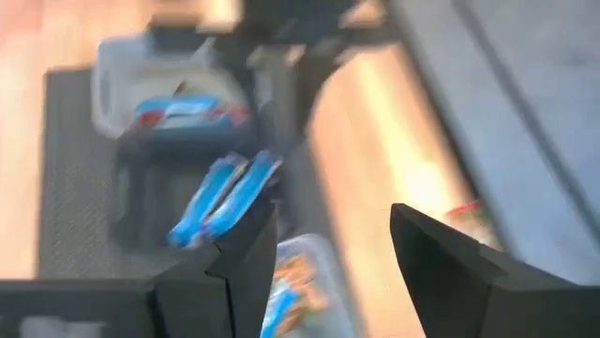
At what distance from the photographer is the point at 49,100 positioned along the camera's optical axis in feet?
1.340

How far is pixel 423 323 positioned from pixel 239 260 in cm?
5.3

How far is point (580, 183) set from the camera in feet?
4.211

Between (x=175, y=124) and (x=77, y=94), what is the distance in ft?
0.589

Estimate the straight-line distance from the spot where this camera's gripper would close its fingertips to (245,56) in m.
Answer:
0.161

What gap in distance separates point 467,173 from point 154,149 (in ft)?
1.477

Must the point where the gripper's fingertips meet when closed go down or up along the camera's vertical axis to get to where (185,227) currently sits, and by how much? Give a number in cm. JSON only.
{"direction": "down", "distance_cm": 5.1}

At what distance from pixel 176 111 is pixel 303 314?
0.283m

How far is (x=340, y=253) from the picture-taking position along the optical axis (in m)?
0.396

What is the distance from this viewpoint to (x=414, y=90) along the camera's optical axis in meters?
0.516

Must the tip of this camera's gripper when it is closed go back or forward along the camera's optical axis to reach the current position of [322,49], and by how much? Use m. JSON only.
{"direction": "forward", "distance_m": 0.129}

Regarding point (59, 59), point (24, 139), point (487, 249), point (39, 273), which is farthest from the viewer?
point (59, 59)

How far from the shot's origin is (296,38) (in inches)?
9.22

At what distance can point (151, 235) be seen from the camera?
0.367m

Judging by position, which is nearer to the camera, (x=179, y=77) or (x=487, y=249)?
(x=487, y=249)

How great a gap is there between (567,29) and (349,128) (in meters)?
1.934

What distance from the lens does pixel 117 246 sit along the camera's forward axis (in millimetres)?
357

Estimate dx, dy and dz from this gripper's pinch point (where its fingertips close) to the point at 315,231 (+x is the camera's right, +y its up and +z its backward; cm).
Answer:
(0.9, -6.5, -29.2)

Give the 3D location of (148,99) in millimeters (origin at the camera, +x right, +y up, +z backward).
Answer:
(-205, 93, -409)

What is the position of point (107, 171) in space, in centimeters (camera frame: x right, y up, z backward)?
(-24.7, -0.4, -38.6)

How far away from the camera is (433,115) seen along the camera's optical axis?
1.651ft

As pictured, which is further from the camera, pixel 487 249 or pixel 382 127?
pixel 382 127

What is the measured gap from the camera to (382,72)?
0.519 meters

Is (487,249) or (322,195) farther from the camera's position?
(322,195)

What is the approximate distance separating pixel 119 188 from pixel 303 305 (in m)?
0.269

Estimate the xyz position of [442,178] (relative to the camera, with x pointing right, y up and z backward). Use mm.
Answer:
(217, -16, -463)

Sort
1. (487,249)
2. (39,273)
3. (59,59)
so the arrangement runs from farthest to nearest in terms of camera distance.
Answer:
(59,59)
(39,273)
(487,249)
